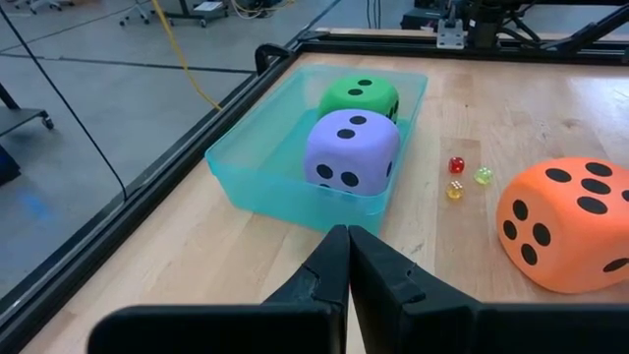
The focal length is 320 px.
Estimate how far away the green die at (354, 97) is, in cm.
36.7
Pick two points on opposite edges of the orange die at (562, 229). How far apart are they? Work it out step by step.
Actual span ≈ 10.3 cm
Endpoints: (562, 158), (562, 292)
Span in the image = 292 - 158 = 134 px
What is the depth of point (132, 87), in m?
2.64
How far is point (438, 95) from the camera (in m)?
0.51
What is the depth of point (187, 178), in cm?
39.2
